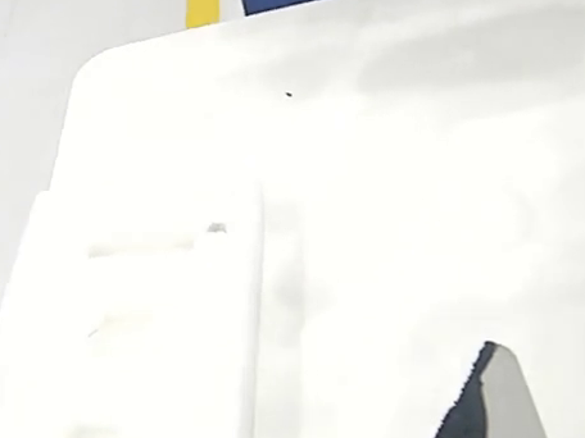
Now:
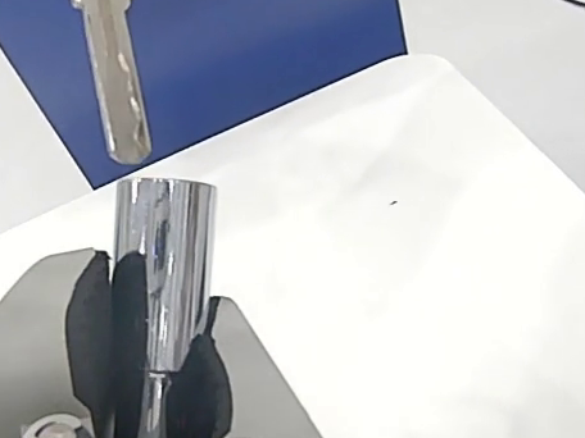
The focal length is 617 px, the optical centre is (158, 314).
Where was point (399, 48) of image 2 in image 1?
out of view
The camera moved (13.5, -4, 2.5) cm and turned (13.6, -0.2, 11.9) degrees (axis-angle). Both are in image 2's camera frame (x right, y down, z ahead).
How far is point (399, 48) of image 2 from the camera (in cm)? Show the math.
Match in image 1: out of view, so can't triangulate
Depth ≈ 66.9 cm
